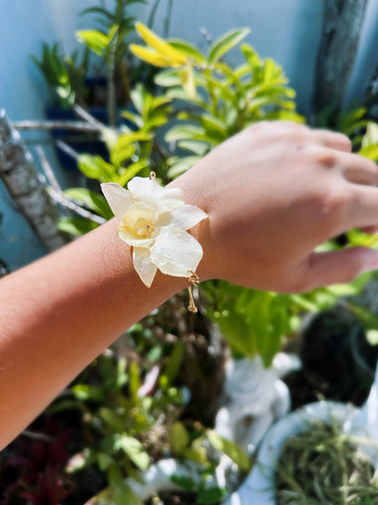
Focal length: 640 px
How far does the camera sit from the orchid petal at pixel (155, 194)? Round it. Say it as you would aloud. thirty-two centimetres
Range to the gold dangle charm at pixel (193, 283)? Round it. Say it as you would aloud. thirty-four centimetres
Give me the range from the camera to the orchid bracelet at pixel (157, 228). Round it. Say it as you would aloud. thirty-two centimetres
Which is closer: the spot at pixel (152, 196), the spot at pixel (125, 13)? the spot at pixel (152, 196)
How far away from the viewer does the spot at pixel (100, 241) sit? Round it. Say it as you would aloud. thirty-four centimetres
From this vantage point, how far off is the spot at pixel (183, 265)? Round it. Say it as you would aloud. thirty-two centimetres
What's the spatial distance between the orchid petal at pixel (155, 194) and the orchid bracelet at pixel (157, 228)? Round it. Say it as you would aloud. two centimetres
